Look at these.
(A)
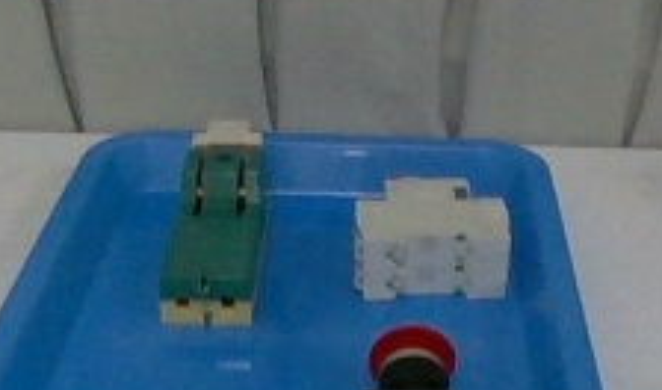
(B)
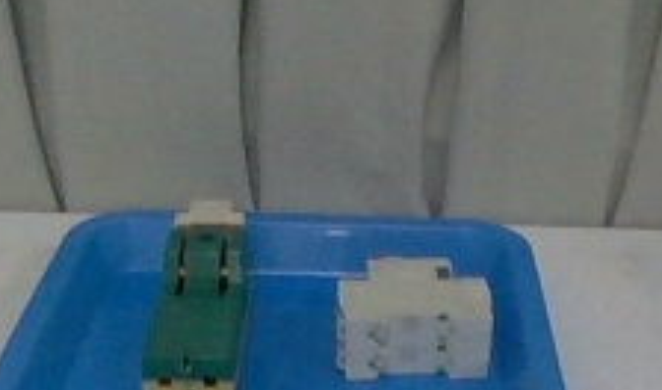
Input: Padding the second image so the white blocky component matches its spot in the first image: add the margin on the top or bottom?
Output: Bottom.
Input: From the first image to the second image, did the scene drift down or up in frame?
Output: Down.
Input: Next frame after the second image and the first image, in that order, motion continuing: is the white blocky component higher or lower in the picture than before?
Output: Higher.
